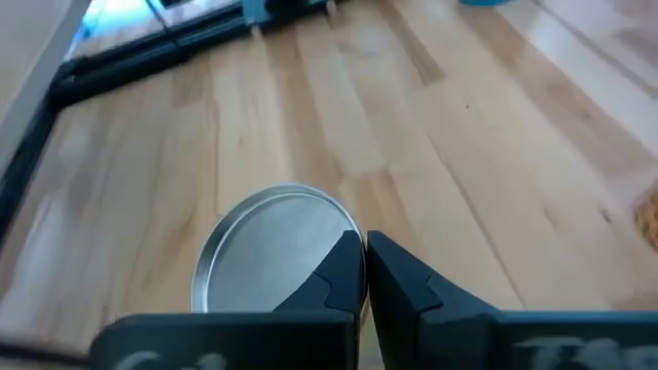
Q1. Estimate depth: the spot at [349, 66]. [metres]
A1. 0.37

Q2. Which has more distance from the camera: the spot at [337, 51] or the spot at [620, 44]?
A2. spot at [337, 51]

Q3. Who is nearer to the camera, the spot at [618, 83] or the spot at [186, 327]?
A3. spot at [186, 327]

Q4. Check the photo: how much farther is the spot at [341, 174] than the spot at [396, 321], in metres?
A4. 0.22

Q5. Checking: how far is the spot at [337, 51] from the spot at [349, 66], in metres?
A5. 0.03

